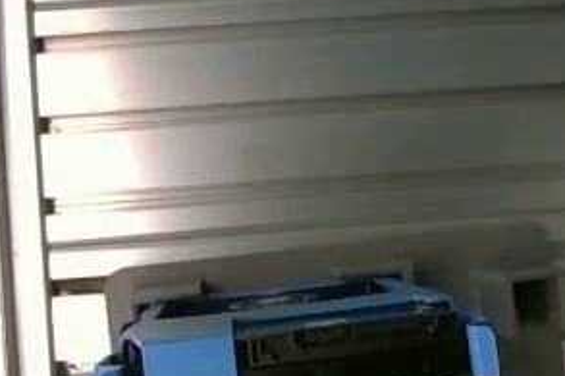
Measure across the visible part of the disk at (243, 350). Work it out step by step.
Actual size ≈ 11.1 cm
Opposite edges: (95, 369), (487, 321)
Size in the image = √((487 − 95)² + (369 − 321)²) = 395 px
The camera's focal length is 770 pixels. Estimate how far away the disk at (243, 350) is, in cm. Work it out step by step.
Depth = focal length × actual size ÷ size in the image = 770 × 11.1 ÷ 395 = 21.6 cm
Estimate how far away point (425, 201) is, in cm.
37.9
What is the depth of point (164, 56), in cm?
37.8
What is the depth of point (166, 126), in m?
0.376
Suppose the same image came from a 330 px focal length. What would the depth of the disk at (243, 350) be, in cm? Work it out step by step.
Depth = focal length × actual size ÷ size in the image = 330 × 11.1 ÷ 395 = 9.3 cm
